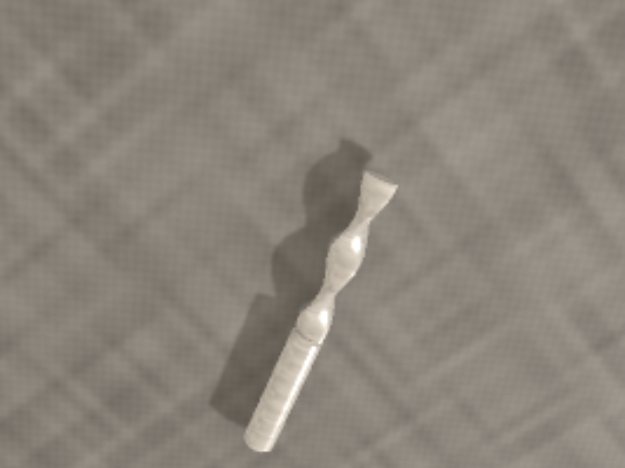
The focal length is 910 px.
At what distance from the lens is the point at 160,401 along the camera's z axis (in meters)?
0.209

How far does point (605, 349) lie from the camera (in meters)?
0.211

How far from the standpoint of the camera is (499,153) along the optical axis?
0.617 ft

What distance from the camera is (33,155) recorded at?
180mm

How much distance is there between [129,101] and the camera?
177 millimetres
